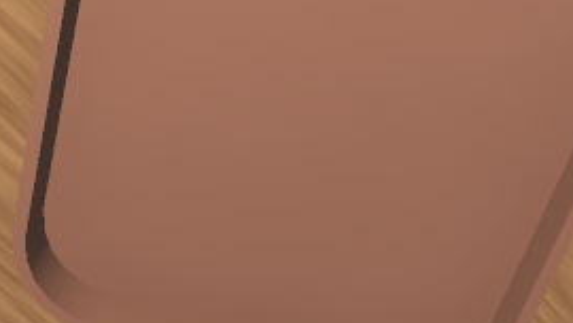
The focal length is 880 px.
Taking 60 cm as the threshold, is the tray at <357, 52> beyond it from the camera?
nope

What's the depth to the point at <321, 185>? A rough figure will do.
33 cm

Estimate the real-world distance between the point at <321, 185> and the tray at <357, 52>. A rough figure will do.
5 cm

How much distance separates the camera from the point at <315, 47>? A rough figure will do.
31 cm

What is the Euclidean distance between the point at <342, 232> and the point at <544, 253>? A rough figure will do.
7 cm

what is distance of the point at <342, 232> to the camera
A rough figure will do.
34 cm

